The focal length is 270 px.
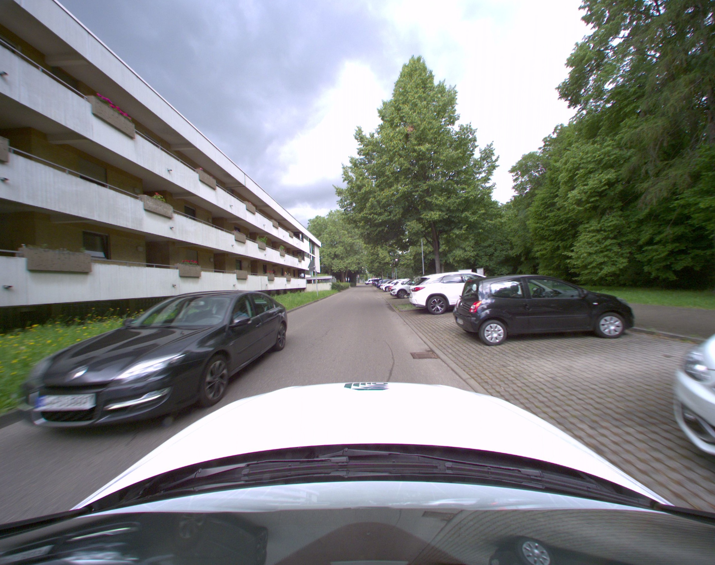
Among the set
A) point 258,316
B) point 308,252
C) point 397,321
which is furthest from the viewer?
point 308,252

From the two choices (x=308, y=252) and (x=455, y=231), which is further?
(x=308, y=252)

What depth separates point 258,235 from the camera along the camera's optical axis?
26843mm

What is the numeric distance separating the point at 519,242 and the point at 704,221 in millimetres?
26285

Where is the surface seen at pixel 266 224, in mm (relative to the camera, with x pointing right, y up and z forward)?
(-9051, 5197, 25075)

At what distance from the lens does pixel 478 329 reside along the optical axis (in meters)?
5.91

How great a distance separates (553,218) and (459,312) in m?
23.0

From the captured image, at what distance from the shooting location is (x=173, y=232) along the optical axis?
12.9m

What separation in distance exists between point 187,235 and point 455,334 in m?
14.0

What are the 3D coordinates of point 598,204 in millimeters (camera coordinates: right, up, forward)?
(13892, 4451, 15748)

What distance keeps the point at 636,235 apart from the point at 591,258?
2607 mm

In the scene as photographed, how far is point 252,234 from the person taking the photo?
26372mm

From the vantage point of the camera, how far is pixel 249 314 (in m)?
5.20

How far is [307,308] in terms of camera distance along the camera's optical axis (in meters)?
16.2

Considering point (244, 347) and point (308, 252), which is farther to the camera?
point (308, 252)

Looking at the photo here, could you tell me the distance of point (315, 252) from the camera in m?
51.9

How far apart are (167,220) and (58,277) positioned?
5352 mm

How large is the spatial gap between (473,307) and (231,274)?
16.7 m

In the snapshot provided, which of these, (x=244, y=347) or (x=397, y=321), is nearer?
(x=244, y=347)

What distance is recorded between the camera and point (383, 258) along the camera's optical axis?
35709 millimetres

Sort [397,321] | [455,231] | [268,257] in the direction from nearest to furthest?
[397,321]
[455,231]
[268,257]

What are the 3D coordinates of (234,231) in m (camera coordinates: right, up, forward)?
(-8.97, 3.41, 18.79)

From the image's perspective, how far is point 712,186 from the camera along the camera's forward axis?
31.4 ft
